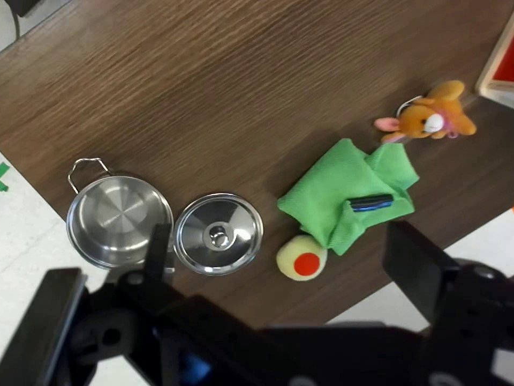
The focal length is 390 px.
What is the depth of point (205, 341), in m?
0.082
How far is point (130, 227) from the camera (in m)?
0.419
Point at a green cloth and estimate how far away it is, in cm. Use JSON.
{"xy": [344, 187], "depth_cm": 40.5}
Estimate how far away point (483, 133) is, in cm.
44.1
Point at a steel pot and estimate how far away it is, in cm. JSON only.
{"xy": [118, 220], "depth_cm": 41.5}
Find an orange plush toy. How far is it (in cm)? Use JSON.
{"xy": [429, 118], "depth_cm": 37.6}
